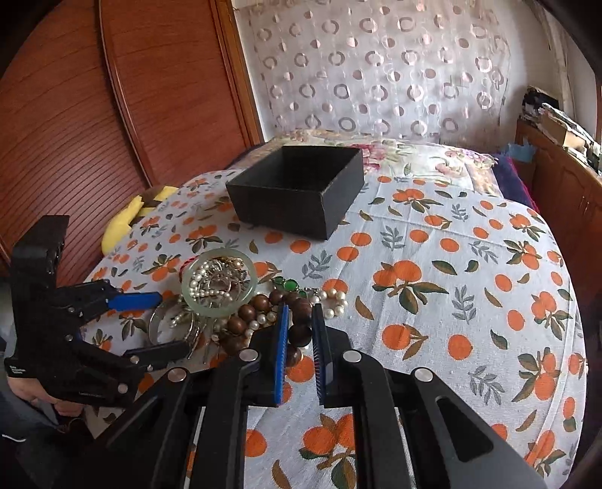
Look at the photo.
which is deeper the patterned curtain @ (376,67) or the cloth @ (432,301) The patterned curtain is further.
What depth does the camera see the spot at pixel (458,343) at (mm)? Depth: 133 millimetres.
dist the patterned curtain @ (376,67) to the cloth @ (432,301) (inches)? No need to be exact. Somewhere around 80 inches.
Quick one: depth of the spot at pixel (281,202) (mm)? Approximately 230 millimetres.
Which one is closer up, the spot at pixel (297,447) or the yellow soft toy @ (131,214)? Closer: the spot at pixel (297,447)
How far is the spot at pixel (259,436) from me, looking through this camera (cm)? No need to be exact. I'd say 12 centimetres.
